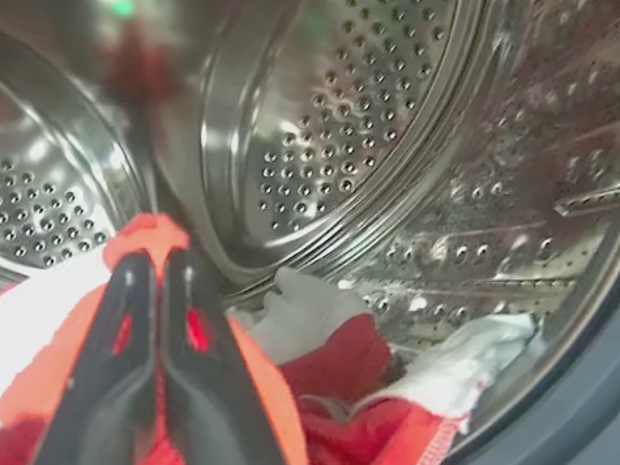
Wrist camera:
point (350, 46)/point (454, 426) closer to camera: point (454, 426)
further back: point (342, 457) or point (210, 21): point (210, 21)
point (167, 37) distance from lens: 38 cm
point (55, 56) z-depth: 38 cm
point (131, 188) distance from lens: 43 cm
